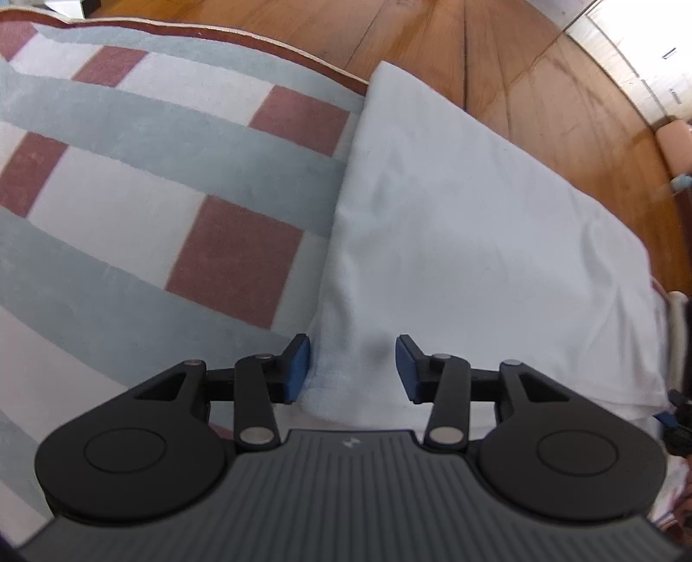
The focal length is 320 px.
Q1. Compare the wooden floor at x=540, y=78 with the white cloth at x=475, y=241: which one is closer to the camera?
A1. white cloth

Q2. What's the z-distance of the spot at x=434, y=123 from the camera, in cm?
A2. 22.0

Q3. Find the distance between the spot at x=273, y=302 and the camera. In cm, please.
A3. 18.1

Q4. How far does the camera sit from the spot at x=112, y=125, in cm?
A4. 17.1

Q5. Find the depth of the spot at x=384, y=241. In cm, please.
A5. 17.8

